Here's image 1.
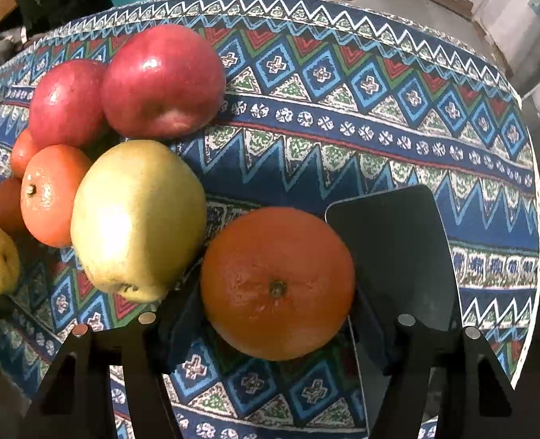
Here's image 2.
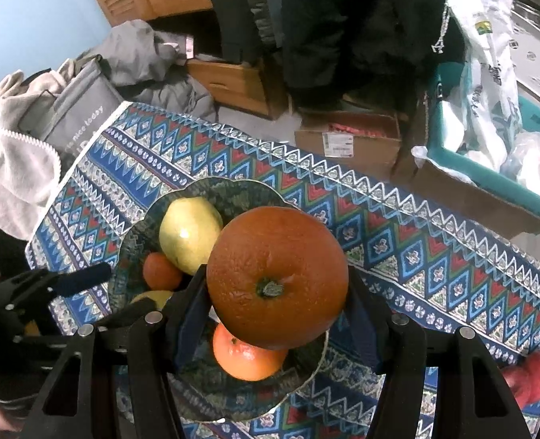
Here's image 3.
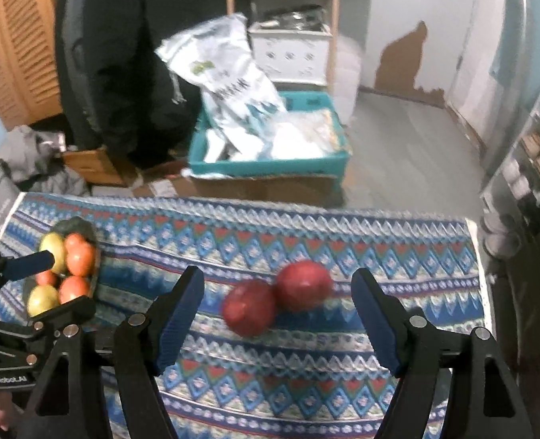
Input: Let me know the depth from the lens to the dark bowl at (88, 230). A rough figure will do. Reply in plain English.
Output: I'd say 0.35 m.
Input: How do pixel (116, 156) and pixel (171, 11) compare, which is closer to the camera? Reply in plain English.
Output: Pixel (171, 11), I think.
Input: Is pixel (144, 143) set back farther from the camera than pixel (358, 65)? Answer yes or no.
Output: no
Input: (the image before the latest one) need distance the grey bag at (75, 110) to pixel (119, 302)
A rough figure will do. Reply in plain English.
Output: About 0.44 m.
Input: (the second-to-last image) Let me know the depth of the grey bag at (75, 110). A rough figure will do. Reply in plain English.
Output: Estimated at 0.37 m.
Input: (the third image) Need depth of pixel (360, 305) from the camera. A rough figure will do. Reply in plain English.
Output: Around 0.10 m.
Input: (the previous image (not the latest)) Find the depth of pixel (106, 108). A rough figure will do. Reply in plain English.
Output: Roughly 0.43 m from the viewpoint.
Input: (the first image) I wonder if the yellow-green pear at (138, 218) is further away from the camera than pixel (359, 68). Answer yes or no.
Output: no
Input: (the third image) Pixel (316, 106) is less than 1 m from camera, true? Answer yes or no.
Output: yes
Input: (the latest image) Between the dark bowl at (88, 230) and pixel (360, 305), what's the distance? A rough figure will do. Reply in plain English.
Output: About 0.44 m.
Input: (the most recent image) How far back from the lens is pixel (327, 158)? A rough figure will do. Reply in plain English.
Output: Roughly 0.49 m from the viewpoint.
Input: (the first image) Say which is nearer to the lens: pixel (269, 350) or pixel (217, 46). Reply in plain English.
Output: pixel (269, 350)
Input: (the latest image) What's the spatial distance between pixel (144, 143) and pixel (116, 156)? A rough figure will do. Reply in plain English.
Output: Roughly 0.10 m in a straight line.
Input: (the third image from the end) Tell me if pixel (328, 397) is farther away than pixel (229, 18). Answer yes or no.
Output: no
